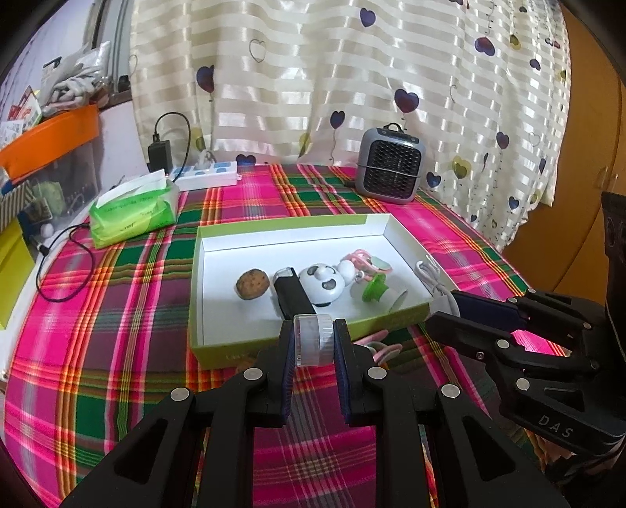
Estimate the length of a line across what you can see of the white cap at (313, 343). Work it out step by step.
True span ≈ 2.6 cm
Opposite edges: (313, 314), (314, 366)
Span in the image = √((314 - 313)² + (366 - 314)²) = 52 px
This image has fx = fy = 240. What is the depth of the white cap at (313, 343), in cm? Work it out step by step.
Distance = focal length × true span / span in the image = 240 × 2.6 / 52 = 12.0 cm
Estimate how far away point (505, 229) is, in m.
0.704
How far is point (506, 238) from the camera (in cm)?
73.0
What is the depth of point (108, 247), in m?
0.241
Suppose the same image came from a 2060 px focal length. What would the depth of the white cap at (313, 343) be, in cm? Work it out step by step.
Distance = focal length × true span / span in the image = 2060 × 2.6 / 52 = 103.0 cm
